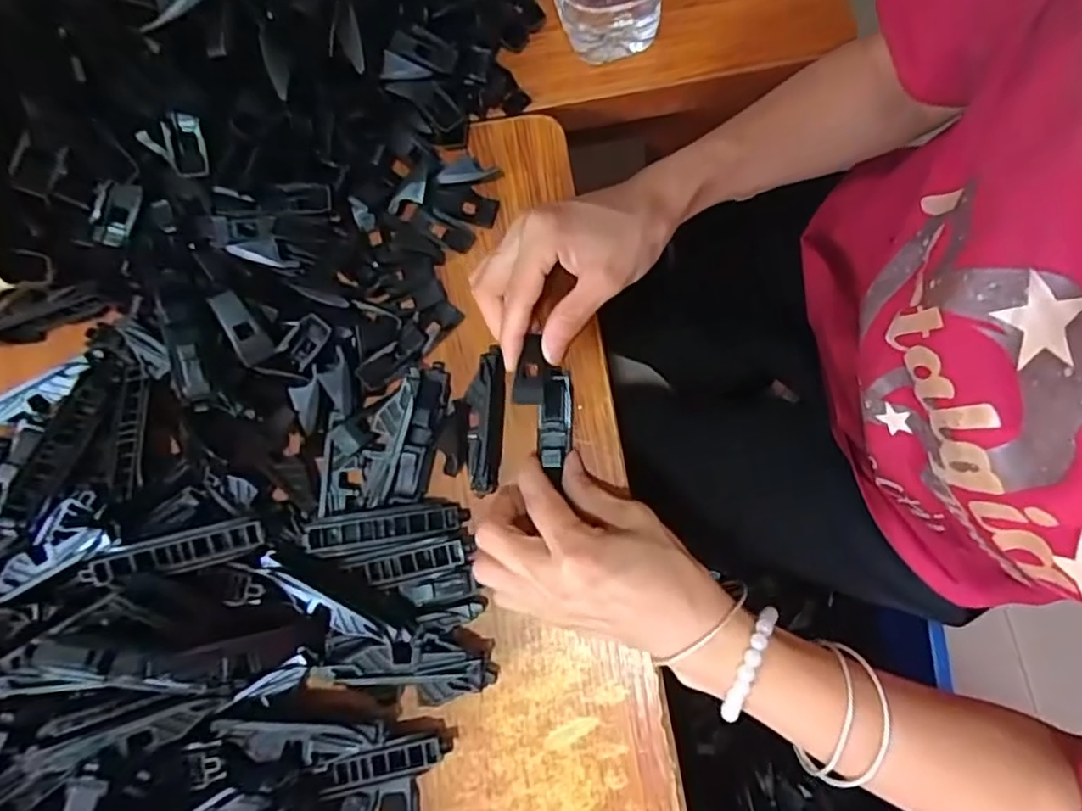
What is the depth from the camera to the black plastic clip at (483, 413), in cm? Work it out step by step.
Opposite edges: (486, 352), (485, 496)
Physical size across the view ≈ 8.0 cm
Size in the image = √((486 - 485)² + (496 - 352)²) = 144 px
Focal length ≈ 640 px
Depth = focal length × physical size / size in the image = 640 × 8.0 / 144 = 35.6 cm
